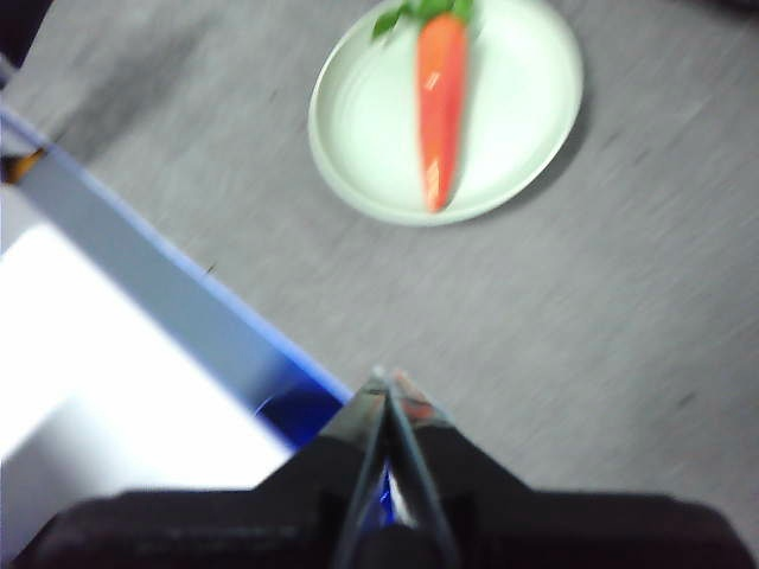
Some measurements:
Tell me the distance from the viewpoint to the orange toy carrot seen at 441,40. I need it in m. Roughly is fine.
0.40 m.
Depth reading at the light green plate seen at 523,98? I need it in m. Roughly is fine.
0.41 m.
